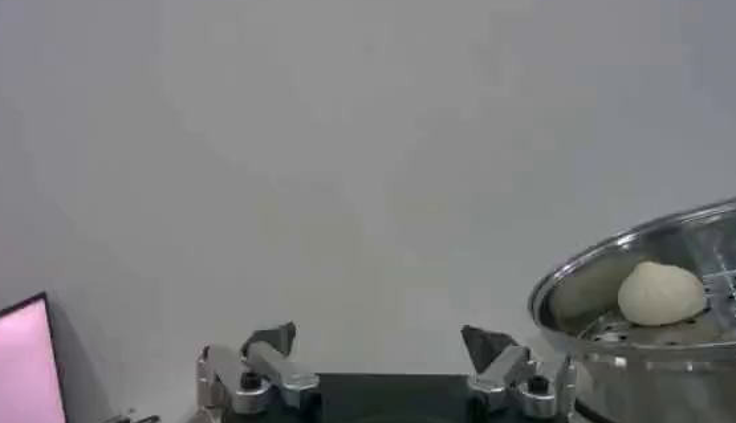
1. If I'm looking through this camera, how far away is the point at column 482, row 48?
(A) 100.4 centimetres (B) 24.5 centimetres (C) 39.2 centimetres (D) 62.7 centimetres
(D)
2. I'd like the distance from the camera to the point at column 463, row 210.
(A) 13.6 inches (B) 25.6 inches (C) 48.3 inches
(B)
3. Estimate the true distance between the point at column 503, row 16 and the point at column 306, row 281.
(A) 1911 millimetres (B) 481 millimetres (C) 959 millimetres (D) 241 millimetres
(B)
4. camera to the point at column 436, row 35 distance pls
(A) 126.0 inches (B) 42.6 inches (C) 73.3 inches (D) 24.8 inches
(D)
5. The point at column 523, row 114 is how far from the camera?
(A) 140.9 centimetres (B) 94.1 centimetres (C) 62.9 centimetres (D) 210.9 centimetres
(C)
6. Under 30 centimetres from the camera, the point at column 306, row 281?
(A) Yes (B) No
(B)
